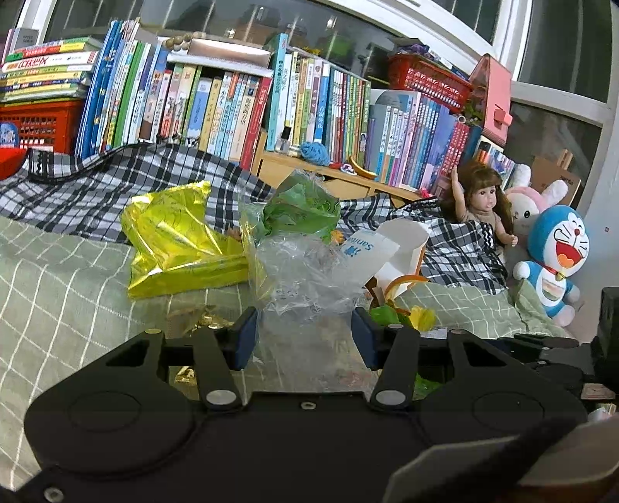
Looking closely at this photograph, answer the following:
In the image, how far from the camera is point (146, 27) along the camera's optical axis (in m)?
0.52

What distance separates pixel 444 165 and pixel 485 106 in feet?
0.70

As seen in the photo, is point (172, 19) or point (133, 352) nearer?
point (133, 352)

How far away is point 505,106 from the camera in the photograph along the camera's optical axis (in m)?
0.60

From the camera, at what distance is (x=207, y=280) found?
0.810 feet

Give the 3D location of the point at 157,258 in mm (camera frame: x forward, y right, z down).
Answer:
(213, -122, 12)

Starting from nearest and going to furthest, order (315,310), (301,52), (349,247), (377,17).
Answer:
(315,310) < (349,247) < (301,52) < (377,17)

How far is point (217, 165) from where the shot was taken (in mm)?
480

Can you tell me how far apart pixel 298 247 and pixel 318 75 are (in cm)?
48.1

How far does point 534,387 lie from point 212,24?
34.31 inches

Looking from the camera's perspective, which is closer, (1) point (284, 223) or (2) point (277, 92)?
(1) point (284, 223)

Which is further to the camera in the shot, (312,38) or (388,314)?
(312,38)

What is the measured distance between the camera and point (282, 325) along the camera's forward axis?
154 millimetres

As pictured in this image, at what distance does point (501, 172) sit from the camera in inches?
24.04

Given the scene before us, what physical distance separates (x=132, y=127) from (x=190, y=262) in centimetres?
37.6

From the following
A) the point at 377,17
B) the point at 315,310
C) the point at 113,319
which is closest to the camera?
the point at 315,310

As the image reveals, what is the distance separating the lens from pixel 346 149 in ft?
2.00

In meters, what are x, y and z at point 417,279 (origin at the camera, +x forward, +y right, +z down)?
(0.307, 0.123, 0.040)

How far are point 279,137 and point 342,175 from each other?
148mm

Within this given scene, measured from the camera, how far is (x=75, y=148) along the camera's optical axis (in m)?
0.39

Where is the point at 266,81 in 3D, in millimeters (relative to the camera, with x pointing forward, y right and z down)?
(449, -72, -285)

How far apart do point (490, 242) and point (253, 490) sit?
668 mm

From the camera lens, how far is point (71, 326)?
157mm
